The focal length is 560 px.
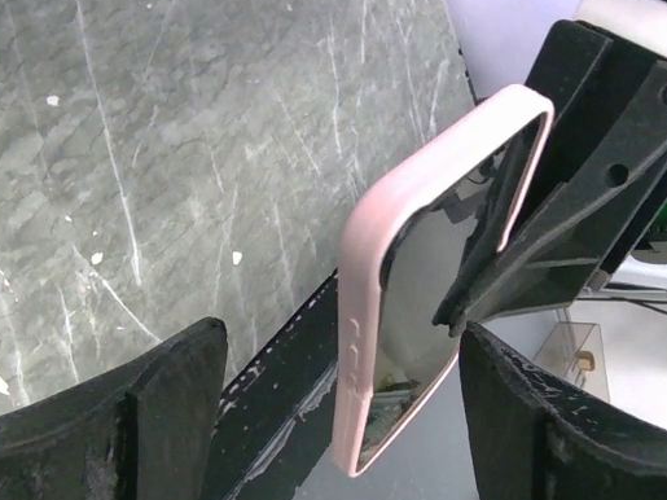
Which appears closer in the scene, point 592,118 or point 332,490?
point 592,118

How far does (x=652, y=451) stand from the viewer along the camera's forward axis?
6.3 cm

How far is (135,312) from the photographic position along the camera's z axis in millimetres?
368

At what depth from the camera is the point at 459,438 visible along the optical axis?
666mm

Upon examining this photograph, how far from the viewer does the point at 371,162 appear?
55.3 centimetres

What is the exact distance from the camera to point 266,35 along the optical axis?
0.457 metres

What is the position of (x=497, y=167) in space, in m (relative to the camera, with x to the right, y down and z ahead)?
(0.045, -0.022, 0.152)

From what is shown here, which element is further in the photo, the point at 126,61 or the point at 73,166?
the point at 126,61

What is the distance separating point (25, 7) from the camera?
12.79 inches

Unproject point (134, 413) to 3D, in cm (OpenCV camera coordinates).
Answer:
(-3.2, 2.6, 9.0)

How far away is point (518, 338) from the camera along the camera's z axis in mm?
799

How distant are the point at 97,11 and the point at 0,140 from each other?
0.104 meters

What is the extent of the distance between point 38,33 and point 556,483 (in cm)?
36.1

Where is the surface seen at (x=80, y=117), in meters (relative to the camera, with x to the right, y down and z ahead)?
(-0.152, -0.080, 0.346)

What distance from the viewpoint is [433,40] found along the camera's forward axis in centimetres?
64.7

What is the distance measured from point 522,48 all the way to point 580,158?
1.776 feet

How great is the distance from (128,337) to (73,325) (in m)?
0.037

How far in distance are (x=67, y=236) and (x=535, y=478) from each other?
32.2cm

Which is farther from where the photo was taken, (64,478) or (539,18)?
(539,18)

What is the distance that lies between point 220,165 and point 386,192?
1.062ft

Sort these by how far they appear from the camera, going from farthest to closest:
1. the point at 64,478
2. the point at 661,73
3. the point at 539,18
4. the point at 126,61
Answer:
the point at 539,18 > the point at 126,61 > the point at 661,73 > the point at 64,478

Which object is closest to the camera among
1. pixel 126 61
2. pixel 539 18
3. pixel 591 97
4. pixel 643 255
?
pixel 591 97

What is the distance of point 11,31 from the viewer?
1.048 ft
